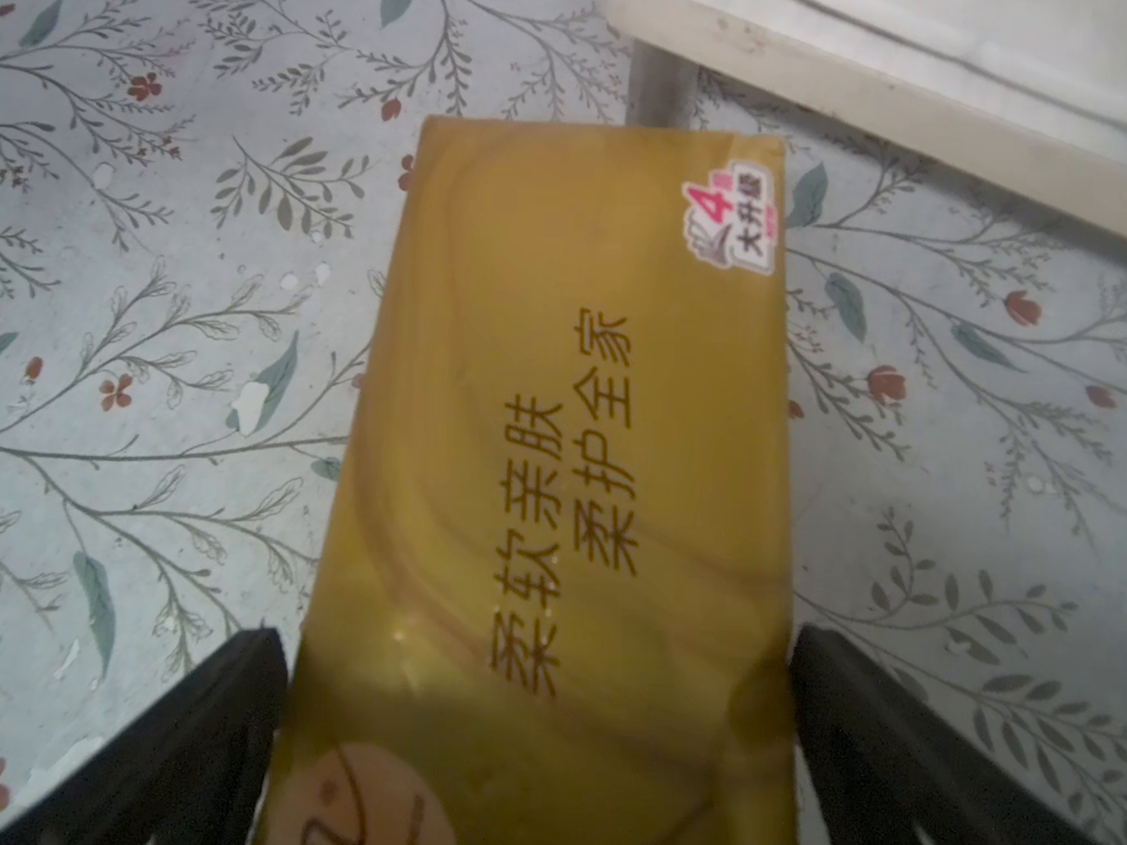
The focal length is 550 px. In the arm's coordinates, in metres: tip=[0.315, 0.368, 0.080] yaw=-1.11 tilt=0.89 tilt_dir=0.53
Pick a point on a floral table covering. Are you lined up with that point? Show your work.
Floral table covering: at (98, 87)
Going straight down, the gripper lands at: (538, 666)
Gap right in the picture ≈ -0.193 m
Gap up in the picture ≈ 0.198 m
Picture right, in the arm's axes = (cos(yaw), sin(yaw)) = (cos(-1.11), sin(-1.11)) = (0.445, -0.896)
Picture up, in the arm's axes = (-sin(yaw), cos(yaw)) = (0.896, 0.445)
Move = gap right × picture right + gap up × picture up = -0.193 × (0.445, -0.896) + 0.198 × (0.896, 0.445) = (0.092, 0.261) m
New position = tip + move = (0.315, 0.368) + (0.092, 0.261) = (0.407, 0.629) m
Distance to move = √(0.092² + 0.261²) = 0.277 m
Lined up (within 0.02 m)? 0.277 ≥ 0.02, so no
